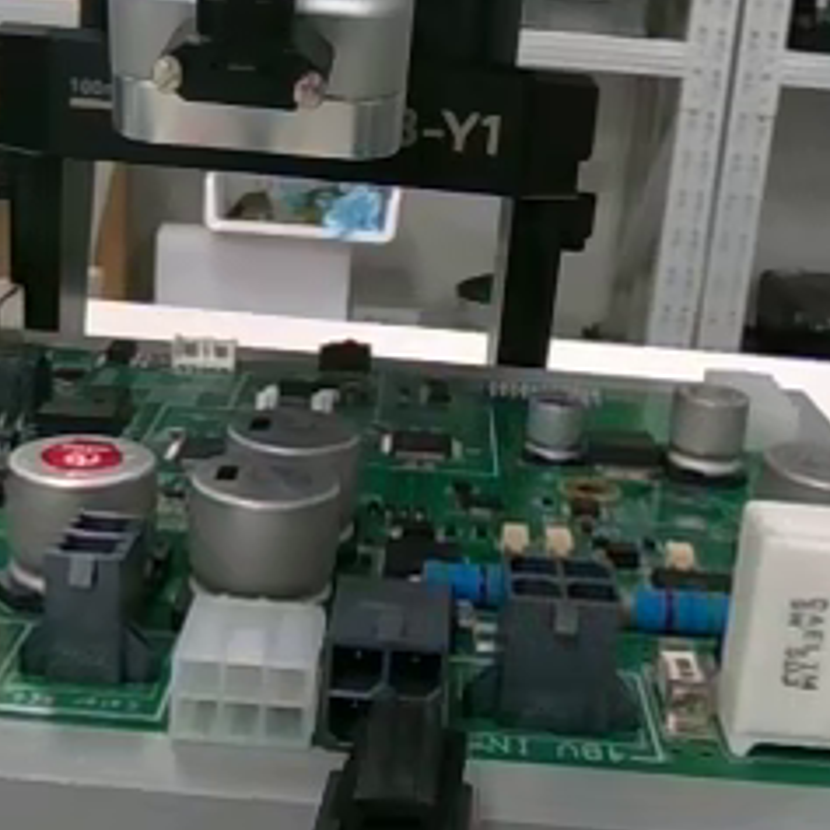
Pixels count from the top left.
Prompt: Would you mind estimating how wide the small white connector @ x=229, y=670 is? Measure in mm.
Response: 15mm

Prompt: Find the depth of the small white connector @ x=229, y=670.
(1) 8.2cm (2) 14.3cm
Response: 2

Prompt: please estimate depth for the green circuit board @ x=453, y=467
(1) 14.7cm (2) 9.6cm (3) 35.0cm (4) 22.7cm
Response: 4

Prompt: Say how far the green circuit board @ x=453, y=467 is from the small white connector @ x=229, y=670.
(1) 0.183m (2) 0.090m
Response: 2

